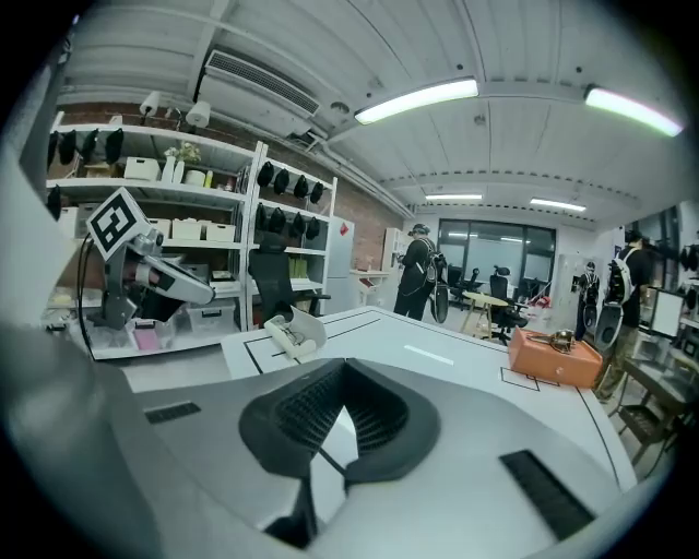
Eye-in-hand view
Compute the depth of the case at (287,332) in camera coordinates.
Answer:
approximately 1.2 feet
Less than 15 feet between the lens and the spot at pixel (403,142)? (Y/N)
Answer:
Y
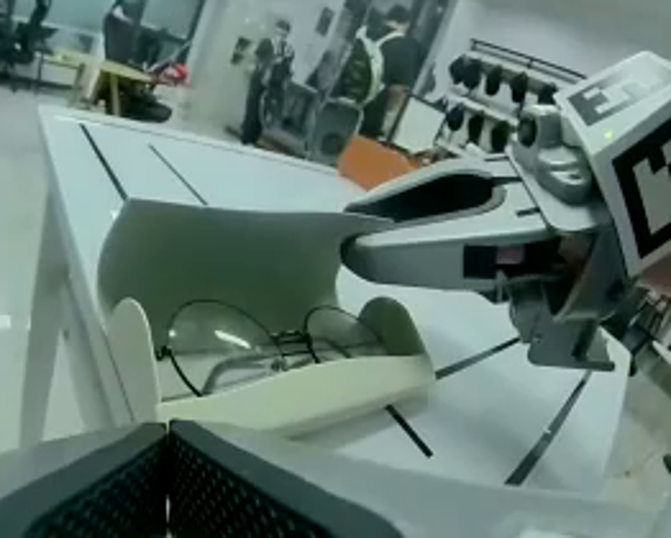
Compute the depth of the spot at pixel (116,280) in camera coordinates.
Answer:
approximately 0.5 feet
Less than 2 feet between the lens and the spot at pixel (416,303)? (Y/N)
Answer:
Y
